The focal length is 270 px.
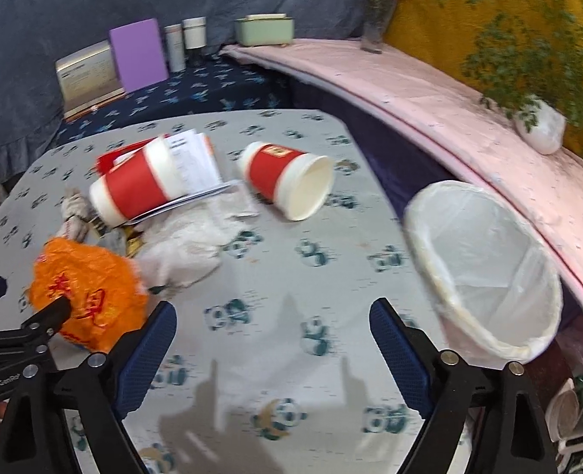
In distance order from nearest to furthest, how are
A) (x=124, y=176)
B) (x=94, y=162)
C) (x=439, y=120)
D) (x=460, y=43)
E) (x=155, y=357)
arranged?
1. (x=155, y=357)
2. (x=124, y=176)
3. (x=94, y=162)
4. (x=439, y=120)
5. (x=460, y=43)

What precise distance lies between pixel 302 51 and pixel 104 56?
0.683 meters

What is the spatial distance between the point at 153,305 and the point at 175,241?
0.061 meters

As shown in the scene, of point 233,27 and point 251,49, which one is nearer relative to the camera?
point 251,49

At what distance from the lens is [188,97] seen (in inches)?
23.56

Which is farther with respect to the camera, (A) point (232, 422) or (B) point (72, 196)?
(B) point (72, 196)

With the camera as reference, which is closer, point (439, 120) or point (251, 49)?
point (439, 120)

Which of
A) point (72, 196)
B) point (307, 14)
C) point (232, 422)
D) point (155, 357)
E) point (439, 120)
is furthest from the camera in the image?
point (307, 14)

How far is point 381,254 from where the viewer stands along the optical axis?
0.254 meters

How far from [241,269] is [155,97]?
0.656 m

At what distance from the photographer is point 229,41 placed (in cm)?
82.4

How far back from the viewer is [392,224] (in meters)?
0.283

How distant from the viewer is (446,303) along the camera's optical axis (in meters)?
0.211

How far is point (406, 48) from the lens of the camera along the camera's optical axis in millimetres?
902

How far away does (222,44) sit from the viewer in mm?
823

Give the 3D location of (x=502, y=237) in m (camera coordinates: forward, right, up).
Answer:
(0.326, 0.335, -0.003)

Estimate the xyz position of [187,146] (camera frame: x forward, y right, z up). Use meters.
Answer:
(0.273, -0.117, 0.102)

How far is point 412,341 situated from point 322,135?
380 mm

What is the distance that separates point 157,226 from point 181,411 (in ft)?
0.537

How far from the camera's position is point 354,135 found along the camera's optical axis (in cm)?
70.5

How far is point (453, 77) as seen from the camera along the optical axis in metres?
0.803

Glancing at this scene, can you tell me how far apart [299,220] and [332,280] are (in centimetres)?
7.5

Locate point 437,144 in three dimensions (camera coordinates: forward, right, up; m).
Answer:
(0.378, 0.244, 0.151)
